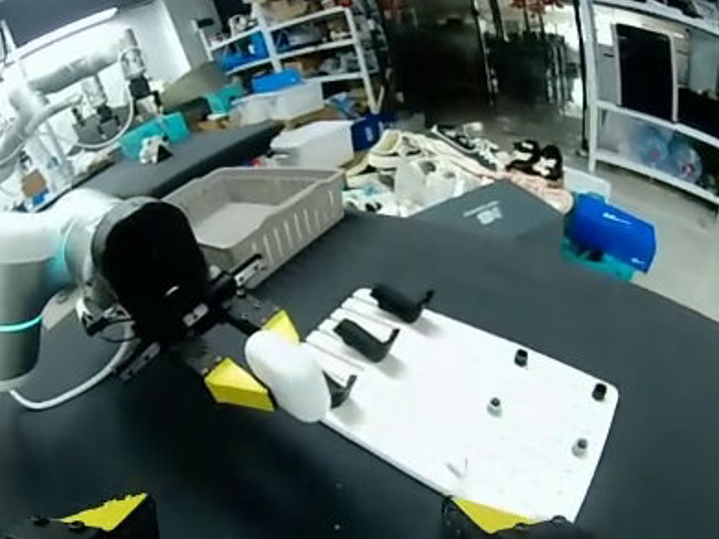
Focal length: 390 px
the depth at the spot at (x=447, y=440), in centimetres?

That's 27.3 centimetres.

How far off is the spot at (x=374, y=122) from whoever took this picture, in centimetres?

Close to 345.6 centimetres.

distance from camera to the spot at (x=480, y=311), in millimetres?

It's 401 millimetres away.

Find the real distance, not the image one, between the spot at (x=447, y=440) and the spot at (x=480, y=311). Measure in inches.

Roughly 6.5 inches in a straight line.

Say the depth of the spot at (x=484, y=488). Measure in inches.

It's about 9.3 inches away.

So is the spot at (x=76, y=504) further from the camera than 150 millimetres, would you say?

Yes

